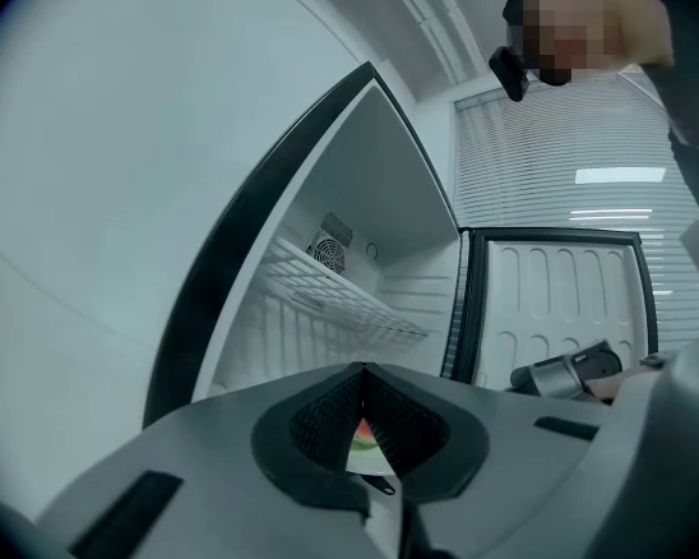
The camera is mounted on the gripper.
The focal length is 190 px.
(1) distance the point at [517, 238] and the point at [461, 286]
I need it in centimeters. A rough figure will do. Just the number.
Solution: 17
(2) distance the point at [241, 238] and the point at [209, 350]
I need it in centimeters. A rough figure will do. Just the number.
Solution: 6
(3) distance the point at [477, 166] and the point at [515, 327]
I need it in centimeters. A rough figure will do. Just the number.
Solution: 64
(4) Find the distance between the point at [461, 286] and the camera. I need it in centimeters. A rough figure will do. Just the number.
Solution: 37
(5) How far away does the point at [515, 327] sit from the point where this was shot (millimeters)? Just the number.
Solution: 279
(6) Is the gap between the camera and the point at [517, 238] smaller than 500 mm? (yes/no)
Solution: Yes.
